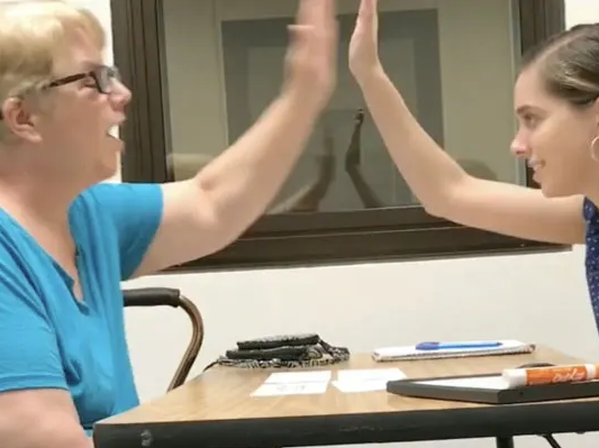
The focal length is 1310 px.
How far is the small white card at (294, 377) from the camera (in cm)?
155.8
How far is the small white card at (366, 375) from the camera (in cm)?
153.9
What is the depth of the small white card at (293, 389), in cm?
138.3
